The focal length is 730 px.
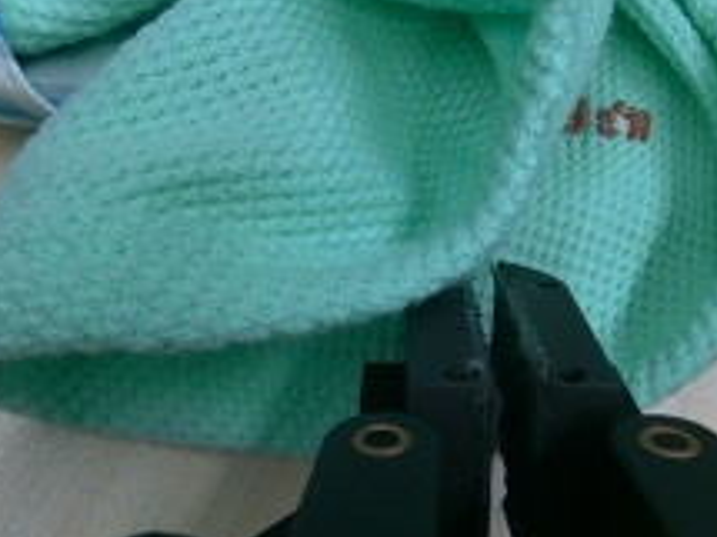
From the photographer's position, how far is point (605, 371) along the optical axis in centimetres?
7.3

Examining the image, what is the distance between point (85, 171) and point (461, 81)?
5.2 centimetres

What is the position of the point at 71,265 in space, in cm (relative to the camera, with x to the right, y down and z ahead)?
(-3.1, 0.0, 8.2)

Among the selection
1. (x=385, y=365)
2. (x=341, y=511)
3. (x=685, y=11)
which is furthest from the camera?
(x=685, y=11)

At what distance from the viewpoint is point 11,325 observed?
0.080 meters

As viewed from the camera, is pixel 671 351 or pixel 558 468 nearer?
pixel 558 468

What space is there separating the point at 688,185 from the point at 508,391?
1.80 inches

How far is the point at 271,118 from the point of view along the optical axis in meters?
0.093

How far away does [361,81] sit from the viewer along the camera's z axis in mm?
100

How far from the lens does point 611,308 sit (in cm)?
10.0

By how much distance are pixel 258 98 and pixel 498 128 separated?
0.033 m

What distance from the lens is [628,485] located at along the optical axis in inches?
2.45

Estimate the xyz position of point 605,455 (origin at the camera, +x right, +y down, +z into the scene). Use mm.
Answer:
(24, 18, 68)

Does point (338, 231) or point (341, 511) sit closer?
point (341, 511)

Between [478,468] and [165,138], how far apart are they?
0.053 metres

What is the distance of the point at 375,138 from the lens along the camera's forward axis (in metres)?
0.098

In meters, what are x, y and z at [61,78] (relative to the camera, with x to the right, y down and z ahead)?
(-0.039, -0.025, 0.100)

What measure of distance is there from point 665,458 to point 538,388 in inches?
0.56

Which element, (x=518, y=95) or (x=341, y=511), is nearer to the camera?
(x=341, y=511)

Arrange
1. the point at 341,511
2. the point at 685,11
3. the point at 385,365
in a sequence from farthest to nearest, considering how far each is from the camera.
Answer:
the point at 685,11 > the point at 385,365 > the point at 341,511

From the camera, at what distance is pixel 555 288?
0.296ft

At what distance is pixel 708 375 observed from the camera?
0.368 ft

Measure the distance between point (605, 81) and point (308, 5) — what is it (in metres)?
0.046
